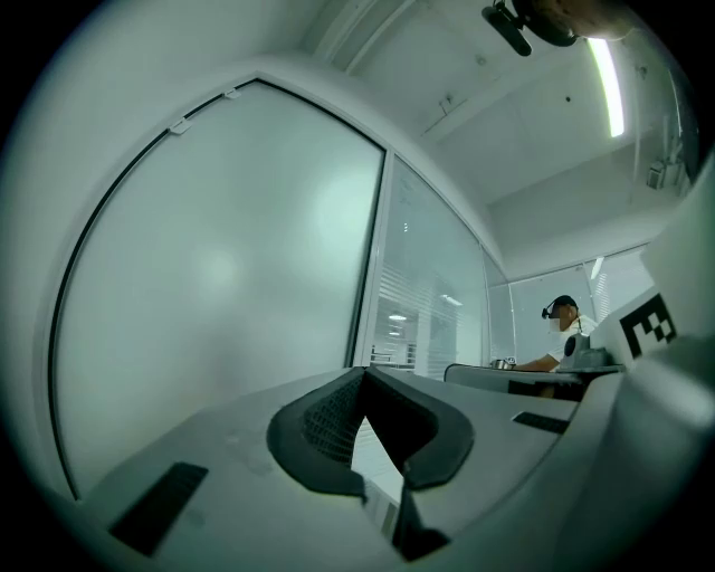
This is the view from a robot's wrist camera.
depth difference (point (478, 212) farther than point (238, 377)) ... 146.8 cm
